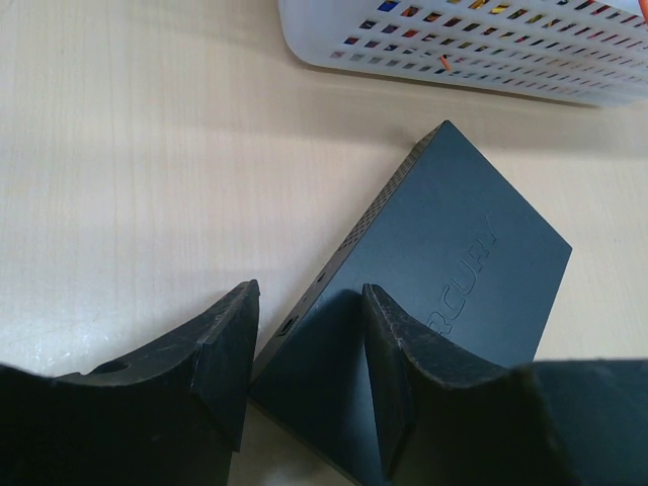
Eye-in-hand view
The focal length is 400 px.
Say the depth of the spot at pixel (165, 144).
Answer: approximately 16.0 cm
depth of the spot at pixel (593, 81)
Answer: approximately 23.8 cm
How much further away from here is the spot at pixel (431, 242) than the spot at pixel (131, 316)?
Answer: approximately 3.2 cm
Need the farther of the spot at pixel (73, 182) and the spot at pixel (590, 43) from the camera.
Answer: the spot at pixel (590, 43)
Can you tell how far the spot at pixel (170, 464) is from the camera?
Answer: approximately 7.0 cm
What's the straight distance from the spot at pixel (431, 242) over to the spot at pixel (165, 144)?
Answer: approximately 11.8 cm
